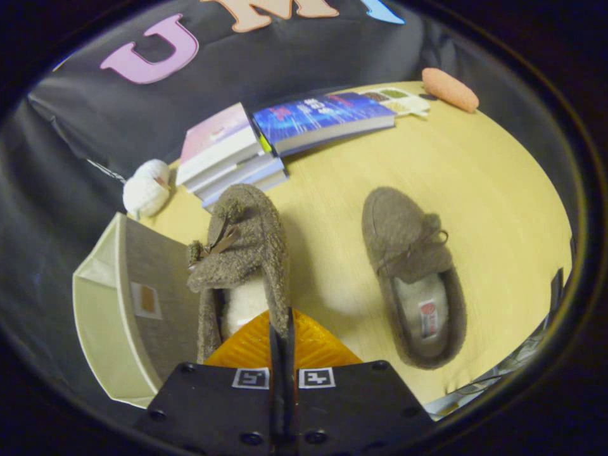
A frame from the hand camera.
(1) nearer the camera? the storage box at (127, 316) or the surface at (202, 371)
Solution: Going with the surface at (202, 371).
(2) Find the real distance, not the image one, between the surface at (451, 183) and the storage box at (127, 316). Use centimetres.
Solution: approx 47.7cm
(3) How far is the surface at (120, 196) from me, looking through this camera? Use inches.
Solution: The depth is 24.4in.
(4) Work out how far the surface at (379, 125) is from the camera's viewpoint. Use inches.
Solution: It's 14.5in away.
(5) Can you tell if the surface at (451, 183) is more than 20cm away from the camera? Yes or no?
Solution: Yes.
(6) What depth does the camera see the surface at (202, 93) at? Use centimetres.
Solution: The surface at (202, 93) sits about 51.0cm away.
